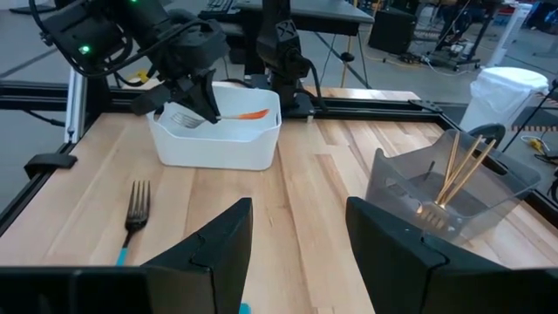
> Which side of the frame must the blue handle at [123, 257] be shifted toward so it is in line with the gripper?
Right
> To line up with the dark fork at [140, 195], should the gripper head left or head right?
Left
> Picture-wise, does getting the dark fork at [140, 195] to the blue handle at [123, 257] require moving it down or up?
Down
